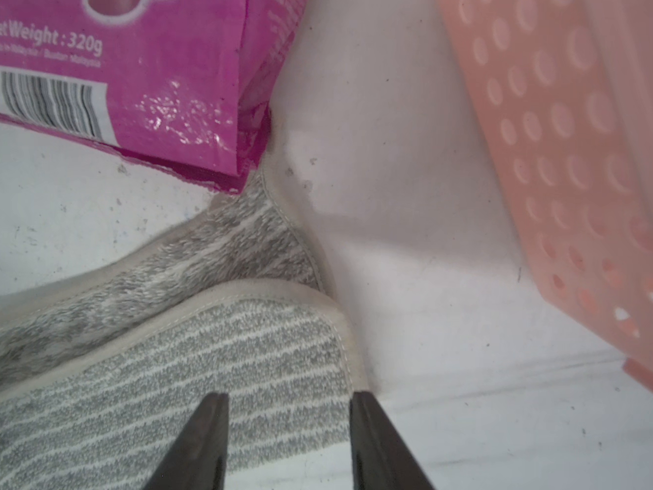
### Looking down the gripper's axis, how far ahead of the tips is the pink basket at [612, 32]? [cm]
1.1cm

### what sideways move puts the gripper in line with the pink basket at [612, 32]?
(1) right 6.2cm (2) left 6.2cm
(1) right 6.2cm

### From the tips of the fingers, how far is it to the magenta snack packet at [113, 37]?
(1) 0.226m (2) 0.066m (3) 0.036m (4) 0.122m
(4) 0.122m

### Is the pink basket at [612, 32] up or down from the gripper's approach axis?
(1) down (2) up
(2) up

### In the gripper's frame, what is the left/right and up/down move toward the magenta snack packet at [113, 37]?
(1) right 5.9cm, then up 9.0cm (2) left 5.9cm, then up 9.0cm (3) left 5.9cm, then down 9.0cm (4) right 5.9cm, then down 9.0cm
(2) left 5.9cm, then up 9.0cm

